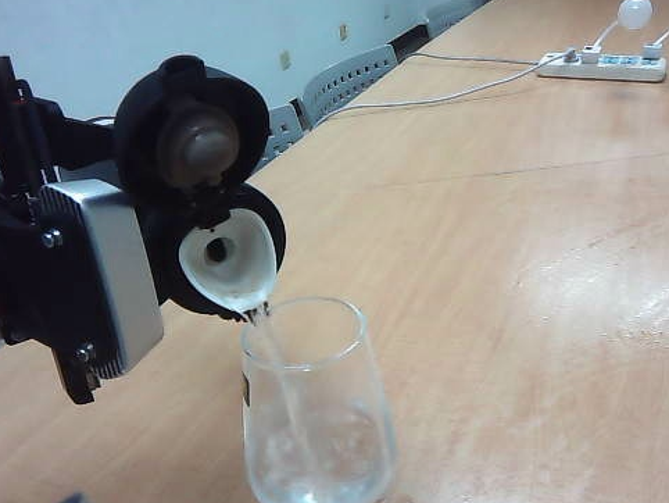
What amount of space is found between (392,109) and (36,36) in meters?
1.629

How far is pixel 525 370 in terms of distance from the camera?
0.592 metres

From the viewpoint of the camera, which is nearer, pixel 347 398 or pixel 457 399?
pixel 347 398

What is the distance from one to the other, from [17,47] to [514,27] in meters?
1.726

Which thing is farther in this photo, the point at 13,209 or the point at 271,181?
the point at 271,181

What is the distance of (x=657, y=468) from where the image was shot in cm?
47.4

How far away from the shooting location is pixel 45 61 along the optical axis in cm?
243.3

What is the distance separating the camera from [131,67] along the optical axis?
2.806m

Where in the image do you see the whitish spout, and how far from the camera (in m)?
(228, 266), 0.290 m

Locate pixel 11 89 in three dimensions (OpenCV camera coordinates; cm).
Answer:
(-13.8, -6.9, 28.3)

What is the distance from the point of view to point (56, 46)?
2466 millimetres

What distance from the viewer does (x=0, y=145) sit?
27.9cm

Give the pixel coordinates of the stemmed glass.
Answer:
(318, 425)

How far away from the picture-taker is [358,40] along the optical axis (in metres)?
4.698

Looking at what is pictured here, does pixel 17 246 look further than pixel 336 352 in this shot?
No

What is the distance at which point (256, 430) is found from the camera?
296 mm

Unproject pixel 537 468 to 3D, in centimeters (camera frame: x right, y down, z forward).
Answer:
(16.0, 17.1, 48.7)

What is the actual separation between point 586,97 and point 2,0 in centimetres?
197.2

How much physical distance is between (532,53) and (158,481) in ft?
5.151
